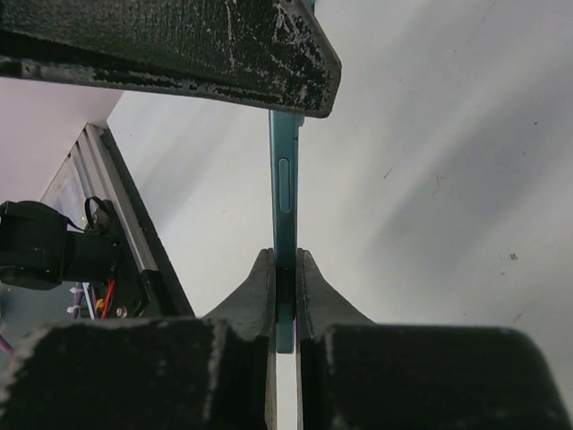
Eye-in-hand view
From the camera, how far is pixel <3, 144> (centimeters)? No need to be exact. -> 60
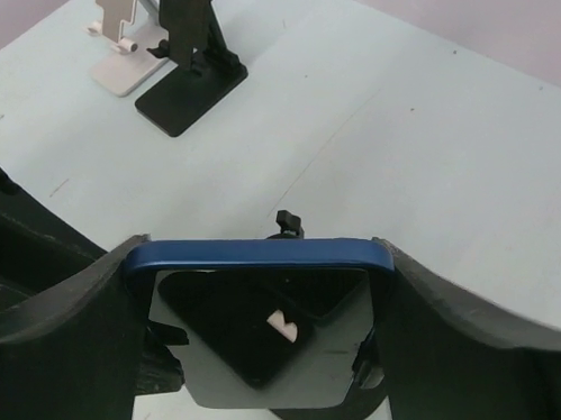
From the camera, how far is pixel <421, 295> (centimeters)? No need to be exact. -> 10
